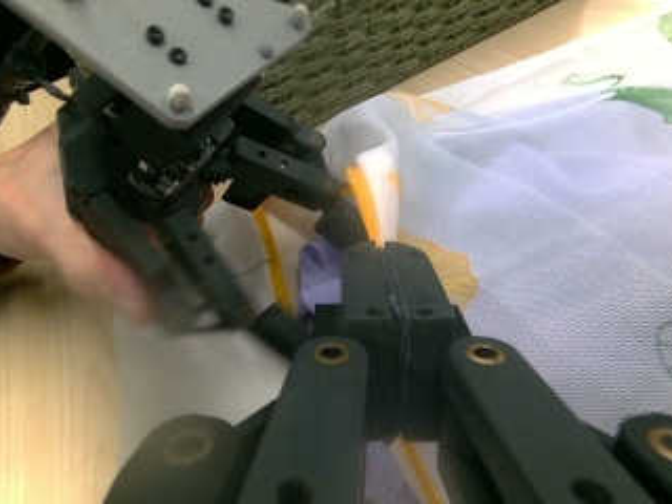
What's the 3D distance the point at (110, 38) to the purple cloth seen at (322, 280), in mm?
131 mm
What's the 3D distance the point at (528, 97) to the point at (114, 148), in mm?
247 mm
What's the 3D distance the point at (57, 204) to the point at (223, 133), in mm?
70 mm
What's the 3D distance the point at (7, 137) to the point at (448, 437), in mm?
475 mm
